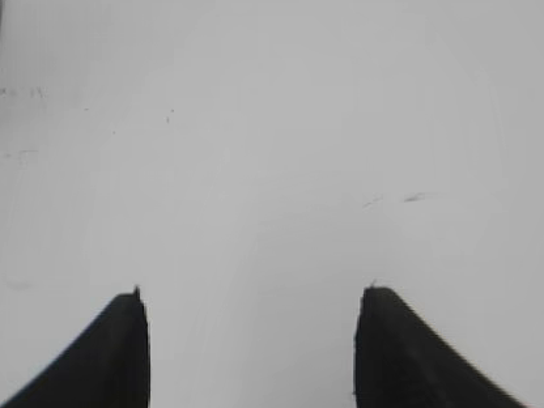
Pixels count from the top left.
**In this picture, how far from the camera is pixel column 93, row 338?
a. 50 mm
b. 26 mm
c. 13 mm
d. 97 mm**
d

**Given 200 mm, is pixel column 460, row 315 nearer the camera than that?
a. Yes
b. No**
b

**Please tell me the depth of pixel column 290, row 394 as seen from the camera.
a. 327 mm
b. 133 mm
c. 209 mm**
a

**How far would I have to move to get from pixel column 93, row 338 to pixel column 290, row 394 in a straight line?
a. 114 mm
b. 78 mm
c. 167 mm
d. 245 mm**
d

